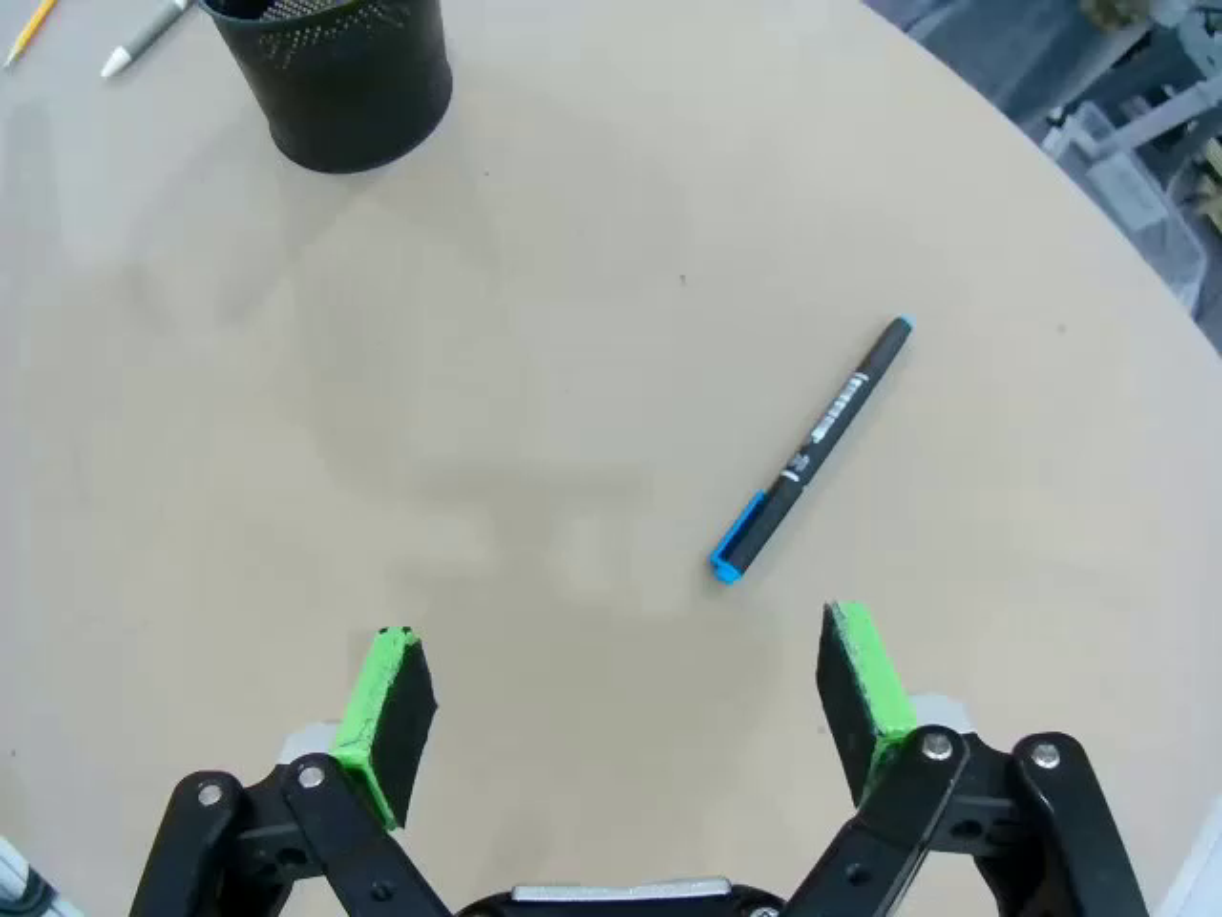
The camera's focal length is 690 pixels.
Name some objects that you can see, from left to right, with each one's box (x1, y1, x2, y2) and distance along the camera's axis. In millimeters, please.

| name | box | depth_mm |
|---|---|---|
| gray pen | [101, 0, 193, 78] | 229 |
| black mesh pen holder | [202, 0, 453, 172] | 194 |
| black pen | [710, 317, 913, 585] | 247 |

